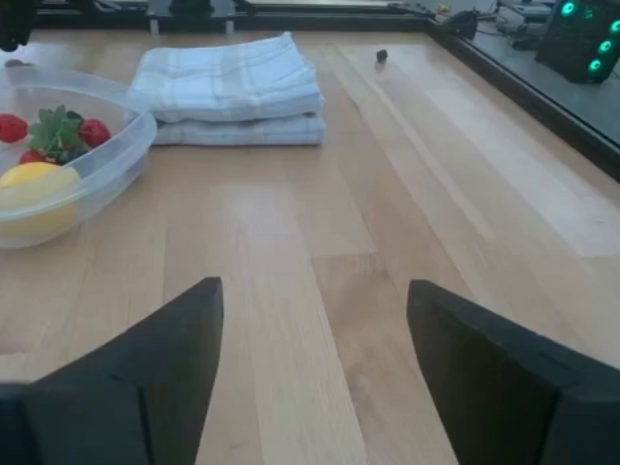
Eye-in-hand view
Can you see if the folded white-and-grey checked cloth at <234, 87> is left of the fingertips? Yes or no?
Yes.

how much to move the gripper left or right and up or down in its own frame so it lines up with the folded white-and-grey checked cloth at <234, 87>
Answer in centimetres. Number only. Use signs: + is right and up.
(-4.4, 4.6)

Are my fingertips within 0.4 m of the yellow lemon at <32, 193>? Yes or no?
Yes.

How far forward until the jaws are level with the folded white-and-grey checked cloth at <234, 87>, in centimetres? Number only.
30.0

